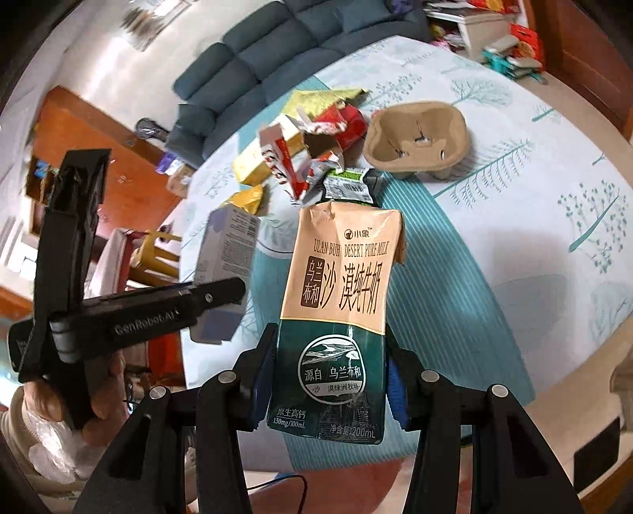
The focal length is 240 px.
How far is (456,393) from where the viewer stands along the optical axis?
0.203 feet

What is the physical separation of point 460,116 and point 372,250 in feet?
0.568

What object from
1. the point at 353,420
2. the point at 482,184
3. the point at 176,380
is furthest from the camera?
the point at 176,380

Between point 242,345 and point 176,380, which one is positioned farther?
point 176,380

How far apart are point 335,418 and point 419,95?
34.9cm

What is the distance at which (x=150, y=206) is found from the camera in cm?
205.7

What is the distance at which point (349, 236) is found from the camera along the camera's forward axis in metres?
0.101

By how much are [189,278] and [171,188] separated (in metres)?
2.035

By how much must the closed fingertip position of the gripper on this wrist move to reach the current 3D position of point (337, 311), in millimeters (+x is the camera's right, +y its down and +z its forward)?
(3, -21, -36)

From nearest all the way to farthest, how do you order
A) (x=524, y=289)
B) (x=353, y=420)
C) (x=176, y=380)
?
(x=353, y=420), (x=524, y=289), (x=176, y=380)

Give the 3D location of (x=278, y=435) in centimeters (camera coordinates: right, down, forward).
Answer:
(-4.7, 15.7, 19.2)

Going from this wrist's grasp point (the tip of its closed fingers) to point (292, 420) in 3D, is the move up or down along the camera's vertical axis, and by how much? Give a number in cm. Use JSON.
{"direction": "down", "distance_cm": 2.2}

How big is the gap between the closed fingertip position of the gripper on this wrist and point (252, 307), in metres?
0.153

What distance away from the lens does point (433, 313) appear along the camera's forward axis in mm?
166

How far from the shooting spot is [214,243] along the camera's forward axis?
179 millimetres

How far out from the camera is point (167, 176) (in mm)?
1863

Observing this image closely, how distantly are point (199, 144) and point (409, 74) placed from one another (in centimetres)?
165.1

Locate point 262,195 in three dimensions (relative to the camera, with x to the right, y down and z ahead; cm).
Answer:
(-8.9, -10.5, 31.6)

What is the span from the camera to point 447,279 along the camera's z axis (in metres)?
0.168

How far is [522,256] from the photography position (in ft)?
0.461

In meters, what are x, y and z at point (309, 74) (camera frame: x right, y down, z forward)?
(-0.104, -1.183, 1.097)

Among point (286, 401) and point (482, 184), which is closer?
point (286, 401)

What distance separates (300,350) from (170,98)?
100.39 inches

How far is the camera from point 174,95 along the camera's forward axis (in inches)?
56.71

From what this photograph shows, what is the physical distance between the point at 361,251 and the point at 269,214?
22.4 cm

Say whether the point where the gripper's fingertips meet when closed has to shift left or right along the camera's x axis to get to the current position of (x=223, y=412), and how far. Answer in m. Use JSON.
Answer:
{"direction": "left", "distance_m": 0.030}

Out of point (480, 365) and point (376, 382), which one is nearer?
point (376, 382)
